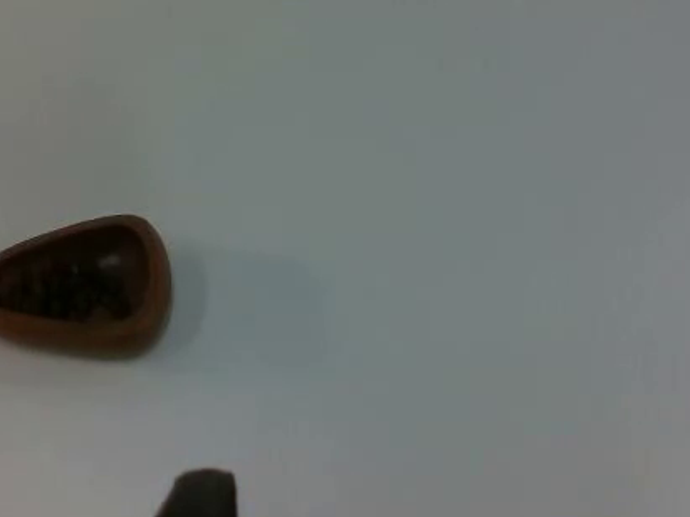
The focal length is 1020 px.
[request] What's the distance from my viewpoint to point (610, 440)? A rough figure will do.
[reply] 44 cm or so.
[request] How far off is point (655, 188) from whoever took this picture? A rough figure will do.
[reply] About 53 cm from the camera.
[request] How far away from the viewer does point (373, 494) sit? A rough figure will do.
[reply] 42 cm or so.
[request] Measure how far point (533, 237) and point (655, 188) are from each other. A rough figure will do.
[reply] Close to 7 cm.
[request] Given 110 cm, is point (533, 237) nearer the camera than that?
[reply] Yes.
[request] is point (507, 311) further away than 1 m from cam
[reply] No.
